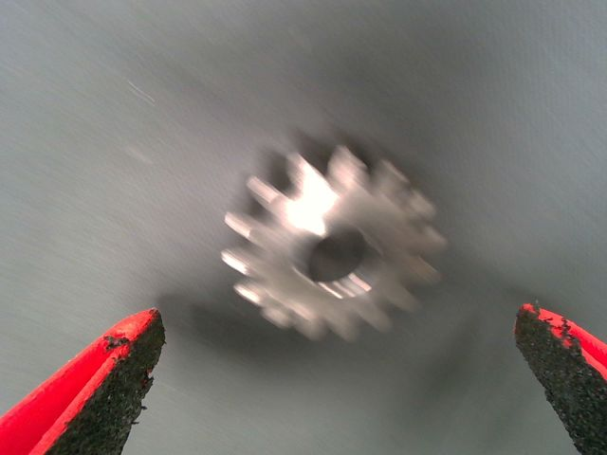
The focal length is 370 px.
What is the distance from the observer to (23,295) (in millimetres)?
100

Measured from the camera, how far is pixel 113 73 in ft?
0.266

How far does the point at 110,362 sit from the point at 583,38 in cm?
12.7

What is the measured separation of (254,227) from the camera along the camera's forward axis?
97 mm

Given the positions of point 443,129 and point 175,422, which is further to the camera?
point 175,422

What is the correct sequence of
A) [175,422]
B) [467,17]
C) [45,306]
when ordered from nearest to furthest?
1. [467,17]
2. [45,306]
3. [175,422]

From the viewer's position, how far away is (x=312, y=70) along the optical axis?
8.4 cm

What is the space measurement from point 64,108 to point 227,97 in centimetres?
3.8

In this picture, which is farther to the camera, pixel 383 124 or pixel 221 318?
pixel 221 318

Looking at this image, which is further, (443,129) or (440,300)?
(440,300)

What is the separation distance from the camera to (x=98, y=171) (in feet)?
0.295

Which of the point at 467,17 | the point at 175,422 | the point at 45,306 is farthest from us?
the point at 175,422

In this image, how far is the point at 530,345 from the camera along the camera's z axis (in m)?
0.089

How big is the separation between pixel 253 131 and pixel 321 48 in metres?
0.025

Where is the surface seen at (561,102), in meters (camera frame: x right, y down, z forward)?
(0.064, -0.030, 0.092)

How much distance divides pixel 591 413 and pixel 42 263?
5.21 inches

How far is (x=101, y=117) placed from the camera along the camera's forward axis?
85mm

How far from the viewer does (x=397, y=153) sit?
93mm

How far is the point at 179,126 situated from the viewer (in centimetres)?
8.7

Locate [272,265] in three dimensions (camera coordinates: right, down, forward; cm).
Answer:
(-1.0, 1.2, 10.1)

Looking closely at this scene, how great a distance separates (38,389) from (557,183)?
13.0 centimetres

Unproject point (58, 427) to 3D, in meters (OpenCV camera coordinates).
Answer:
(-0.041, 0.033, 0.059)

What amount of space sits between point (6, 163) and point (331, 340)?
0.100 meters
